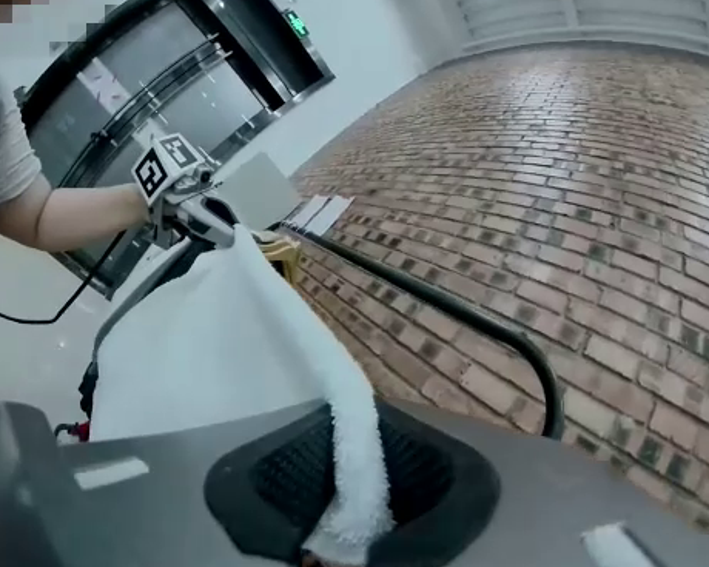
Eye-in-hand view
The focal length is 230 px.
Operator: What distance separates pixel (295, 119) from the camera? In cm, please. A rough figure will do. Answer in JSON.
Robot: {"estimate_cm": 218}
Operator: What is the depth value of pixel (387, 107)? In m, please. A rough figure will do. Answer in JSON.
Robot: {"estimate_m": 2.18}
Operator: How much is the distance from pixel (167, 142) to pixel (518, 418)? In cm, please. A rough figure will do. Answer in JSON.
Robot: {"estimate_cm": 72}
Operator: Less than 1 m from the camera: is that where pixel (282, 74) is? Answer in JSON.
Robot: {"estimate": false}
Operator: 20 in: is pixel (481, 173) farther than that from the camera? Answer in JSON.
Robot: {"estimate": true}
